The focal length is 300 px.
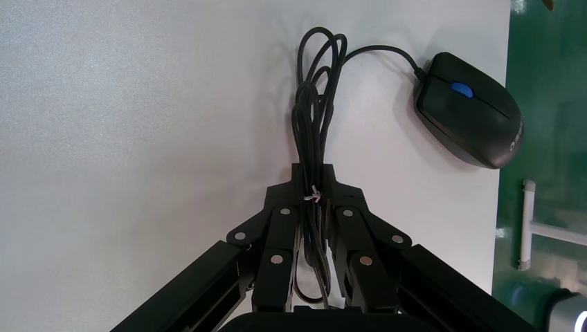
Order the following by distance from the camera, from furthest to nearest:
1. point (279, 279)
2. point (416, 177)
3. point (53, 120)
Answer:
point (416, 177), point (53, 120), point (279, 279)

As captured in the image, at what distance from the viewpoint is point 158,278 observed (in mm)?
163

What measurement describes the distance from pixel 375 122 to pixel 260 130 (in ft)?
0.267

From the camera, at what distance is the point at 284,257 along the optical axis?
0.290 feet

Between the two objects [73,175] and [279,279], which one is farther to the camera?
[73,175]

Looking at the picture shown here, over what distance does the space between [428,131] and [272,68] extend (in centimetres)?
12.7

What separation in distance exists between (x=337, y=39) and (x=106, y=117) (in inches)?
5.24

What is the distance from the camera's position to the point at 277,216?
10.9 cm

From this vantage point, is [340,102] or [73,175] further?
[340,102]

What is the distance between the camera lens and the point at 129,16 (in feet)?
0.473

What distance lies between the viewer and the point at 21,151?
0.445 feet

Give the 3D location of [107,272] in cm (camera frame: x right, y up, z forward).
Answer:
(-9.7, -5.3, 15.4)

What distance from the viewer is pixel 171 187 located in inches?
6.32

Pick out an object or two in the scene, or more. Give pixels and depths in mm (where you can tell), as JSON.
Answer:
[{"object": "mouse", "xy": [471, 111], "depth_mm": 216}, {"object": "wire", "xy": [315, 124]}]

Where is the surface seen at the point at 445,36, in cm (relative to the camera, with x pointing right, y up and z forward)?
(11.0, 9.7, 21.9)

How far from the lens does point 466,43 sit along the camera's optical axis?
0.228 meters

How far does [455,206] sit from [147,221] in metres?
0.223

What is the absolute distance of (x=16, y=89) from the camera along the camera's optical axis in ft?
0.436
